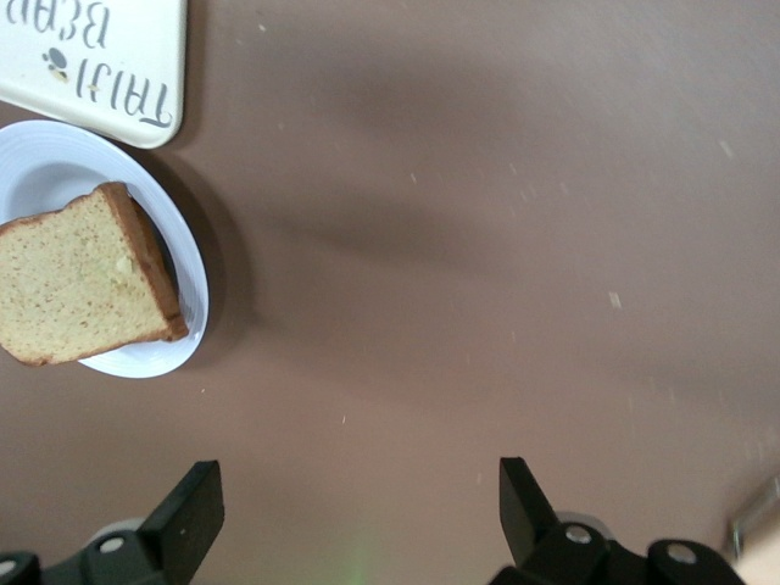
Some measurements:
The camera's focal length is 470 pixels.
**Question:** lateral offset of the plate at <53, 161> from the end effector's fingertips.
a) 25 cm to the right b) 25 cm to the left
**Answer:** b

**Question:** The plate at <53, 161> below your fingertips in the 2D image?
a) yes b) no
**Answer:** b

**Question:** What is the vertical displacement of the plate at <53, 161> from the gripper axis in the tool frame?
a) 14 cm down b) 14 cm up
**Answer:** b

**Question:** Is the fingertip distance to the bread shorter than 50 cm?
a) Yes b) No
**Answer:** a

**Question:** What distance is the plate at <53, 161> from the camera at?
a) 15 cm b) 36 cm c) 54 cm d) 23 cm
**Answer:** b

